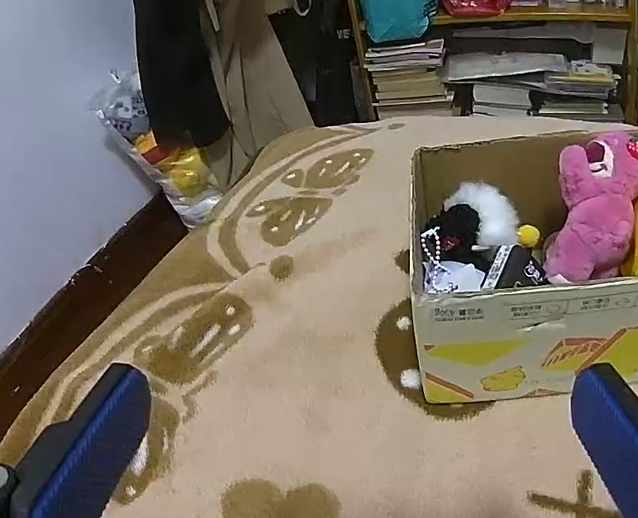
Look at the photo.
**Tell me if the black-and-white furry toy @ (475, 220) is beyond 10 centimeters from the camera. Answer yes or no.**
yes

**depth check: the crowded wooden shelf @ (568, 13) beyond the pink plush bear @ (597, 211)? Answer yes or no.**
yes

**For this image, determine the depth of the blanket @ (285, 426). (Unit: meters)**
around 0.337 meters

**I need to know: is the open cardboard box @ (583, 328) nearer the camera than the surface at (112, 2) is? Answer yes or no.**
yes

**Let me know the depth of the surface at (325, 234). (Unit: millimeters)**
around 490 millimeters

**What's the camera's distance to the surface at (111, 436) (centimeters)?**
around 9.0 centimeters

